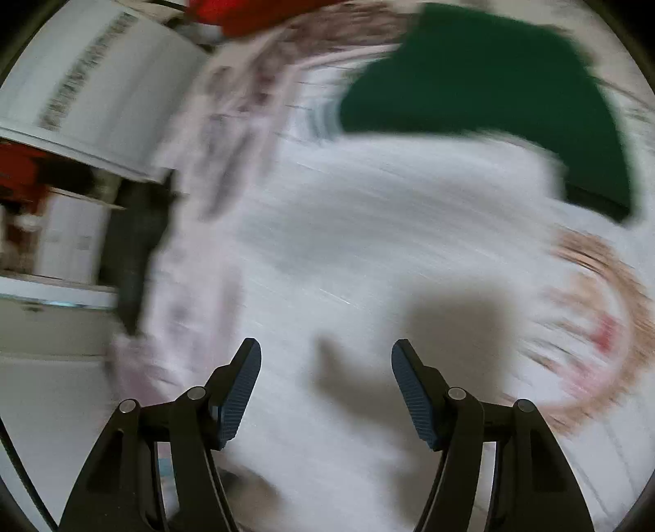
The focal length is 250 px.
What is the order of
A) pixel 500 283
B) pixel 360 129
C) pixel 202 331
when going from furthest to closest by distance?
pixel 202 331 > pixel 360 129 > pixel 500 283

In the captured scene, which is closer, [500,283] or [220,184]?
[500,283]

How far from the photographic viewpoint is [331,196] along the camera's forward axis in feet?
0.782

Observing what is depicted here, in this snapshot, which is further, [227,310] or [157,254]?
[157,254]

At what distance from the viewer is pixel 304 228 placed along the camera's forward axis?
249 millimetres

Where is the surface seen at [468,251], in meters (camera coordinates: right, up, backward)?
(0.107, 0.019, -0.169)

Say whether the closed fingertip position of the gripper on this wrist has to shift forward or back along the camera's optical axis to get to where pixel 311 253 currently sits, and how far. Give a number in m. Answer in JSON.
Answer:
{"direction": "forward", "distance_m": 0.113}

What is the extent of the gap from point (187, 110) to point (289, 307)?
1.862 feet

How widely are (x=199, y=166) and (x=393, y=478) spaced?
0.505 metres

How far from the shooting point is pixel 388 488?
17.1 cm

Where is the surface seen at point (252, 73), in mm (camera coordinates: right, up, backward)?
(-136, 381, -347)

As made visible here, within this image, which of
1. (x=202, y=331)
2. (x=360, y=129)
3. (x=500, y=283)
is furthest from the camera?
(x=202, y=331)

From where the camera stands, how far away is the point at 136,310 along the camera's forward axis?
1.387 feet

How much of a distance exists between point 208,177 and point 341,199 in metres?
0.243

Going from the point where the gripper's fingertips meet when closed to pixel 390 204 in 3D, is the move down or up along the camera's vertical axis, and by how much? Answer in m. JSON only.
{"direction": "up", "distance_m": 0.099}

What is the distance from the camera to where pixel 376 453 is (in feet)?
0.596

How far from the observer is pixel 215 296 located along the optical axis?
11.92 inches

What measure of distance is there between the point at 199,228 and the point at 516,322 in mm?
395

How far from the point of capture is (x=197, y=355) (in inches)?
12.37

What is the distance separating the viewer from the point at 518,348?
0.467ft

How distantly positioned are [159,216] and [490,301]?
53.6 cm

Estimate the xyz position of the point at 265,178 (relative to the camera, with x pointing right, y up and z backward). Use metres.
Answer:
(-0.071, 0.118, -0.282)

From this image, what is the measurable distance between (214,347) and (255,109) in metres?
0.347

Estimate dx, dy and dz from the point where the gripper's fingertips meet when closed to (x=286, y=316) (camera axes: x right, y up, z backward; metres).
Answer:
(-0.039, -0.003, -0.119)

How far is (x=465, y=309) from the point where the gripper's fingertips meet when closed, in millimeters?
109

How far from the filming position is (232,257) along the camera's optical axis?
0.963ft

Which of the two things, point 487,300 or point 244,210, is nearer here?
point 487,300
